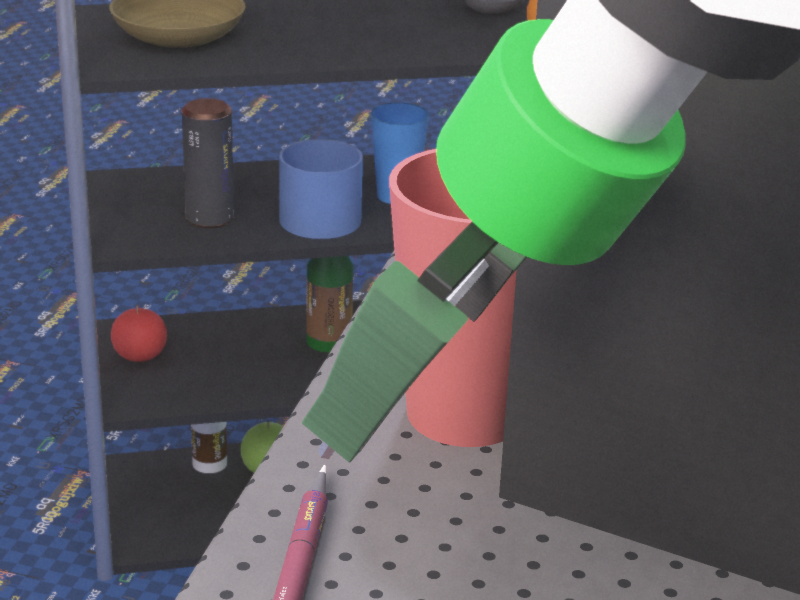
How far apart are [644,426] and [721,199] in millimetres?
102

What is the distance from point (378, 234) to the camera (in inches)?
69.74

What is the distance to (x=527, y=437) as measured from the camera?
2.125 ft

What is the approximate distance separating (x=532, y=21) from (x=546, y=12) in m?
0.098

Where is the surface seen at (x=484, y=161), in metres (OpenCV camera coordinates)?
(0.024, -0.039, 0.454)

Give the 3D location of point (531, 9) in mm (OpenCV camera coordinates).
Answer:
(140, -308, 1720)

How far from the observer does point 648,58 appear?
1.386ft

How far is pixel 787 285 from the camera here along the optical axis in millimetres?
566

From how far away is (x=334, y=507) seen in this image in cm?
65.8

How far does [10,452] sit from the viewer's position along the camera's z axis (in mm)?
2105

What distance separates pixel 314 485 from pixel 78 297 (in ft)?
3.588

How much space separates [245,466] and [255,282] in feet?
1.680

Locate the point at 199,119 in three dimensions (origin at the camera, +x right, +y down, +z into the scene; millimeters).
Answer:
(-211, -190, 1704)

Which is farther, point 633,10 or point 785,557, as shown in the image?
point 785,557

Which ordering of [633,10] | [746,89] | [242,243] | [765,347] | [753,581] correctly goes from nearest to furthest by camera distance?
[633,10] → [746,89] → [765,347] → [753,581] → [242,243]

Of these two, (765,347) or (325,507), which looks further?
(325,507)

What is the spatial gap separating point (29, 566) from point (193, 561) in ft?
0.630

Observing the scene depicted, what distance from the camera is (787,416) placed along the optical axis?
1.932 feet

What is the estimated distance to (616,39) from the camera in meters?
0.423

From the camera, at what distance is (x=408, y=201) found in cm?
64.9

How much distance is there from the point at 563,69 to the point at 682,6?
5.2 centimetres

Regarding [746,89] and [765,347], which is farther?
[765,347]

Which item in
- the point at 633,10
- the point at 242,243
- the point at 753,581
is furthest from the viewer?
the point at 242,243
